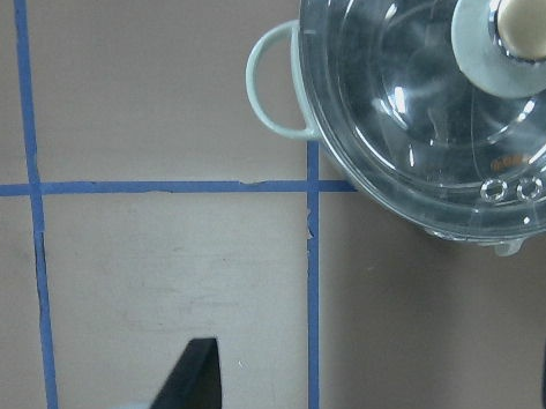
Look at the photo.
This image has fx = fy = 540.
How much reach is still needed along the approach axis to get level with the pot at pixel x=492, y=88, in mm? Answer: 145 mm
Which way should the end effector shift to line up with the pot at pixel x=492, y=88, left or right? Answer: right
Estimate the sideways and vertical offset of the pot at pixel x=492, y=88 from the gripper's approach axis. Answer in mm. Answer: 64 mm to the right / 80 mm up
